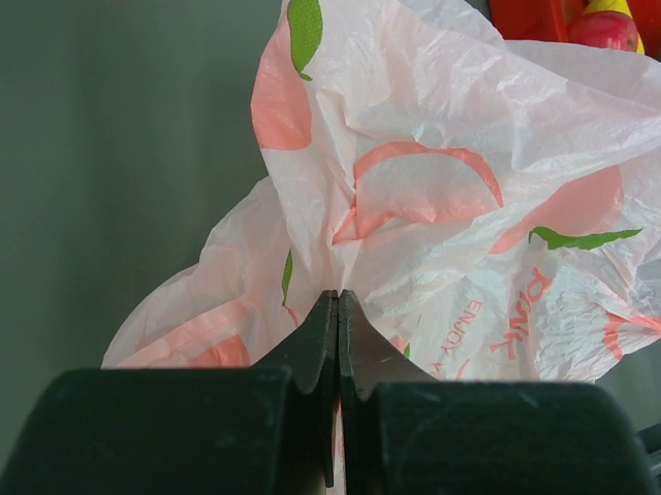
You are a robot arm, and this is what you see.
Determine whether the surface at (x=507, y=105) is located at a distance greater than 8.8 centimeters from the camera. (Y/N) Y.
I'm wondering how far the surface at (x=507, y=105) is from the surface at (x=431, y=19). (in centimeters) Around 4 centimeters.
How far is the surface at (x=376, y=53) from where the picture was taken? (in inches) Around 6 inches.
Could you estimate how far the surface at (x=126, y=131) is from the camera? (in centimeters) Around 26 centimeters.
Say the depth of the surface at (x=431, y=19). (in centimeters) Around 15 centimeters.
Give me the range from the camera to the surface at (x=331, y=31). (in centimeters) Around 14 centimeters.
